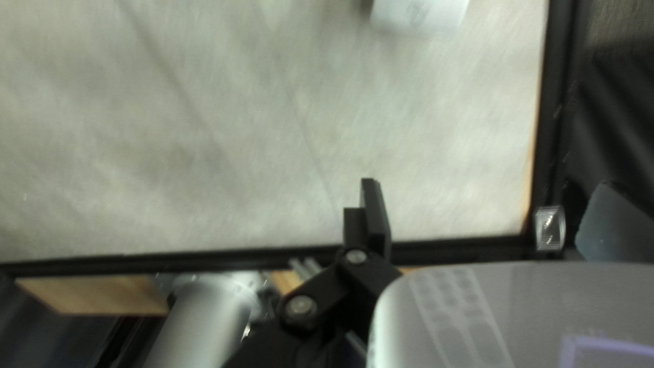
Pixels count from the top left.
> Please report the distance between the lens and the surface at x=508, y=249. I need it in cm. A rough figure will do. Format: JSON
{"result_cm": 32}
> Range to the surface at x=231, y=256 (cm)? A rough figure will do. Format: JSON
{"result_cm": 41}
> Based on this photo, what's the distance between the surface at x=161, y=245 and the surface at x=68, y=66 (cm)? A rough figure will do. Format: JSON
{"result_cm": 22}
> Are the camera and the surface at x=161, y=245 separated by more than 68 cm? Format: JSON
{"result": false}
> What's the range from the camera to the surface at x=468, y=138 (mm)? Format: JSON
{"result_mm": 269}
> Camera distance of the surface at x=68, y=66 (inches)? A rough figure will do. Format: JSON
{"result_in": 11}
